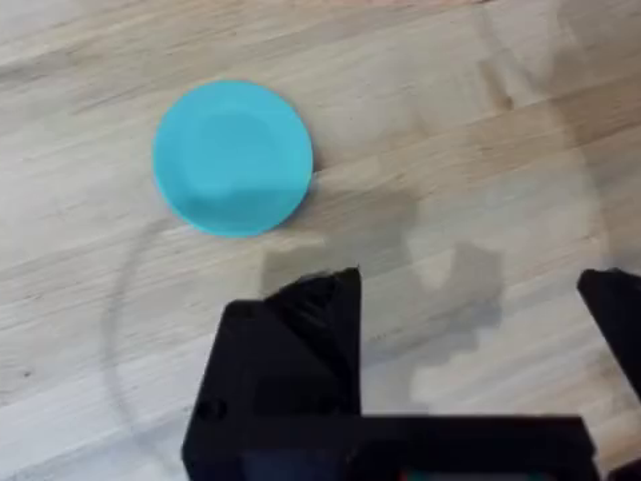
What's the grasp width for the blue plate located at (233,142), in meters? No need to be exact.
Around 0.11 m
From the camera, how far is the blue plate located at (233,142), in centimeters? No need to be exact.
Around 36 cm
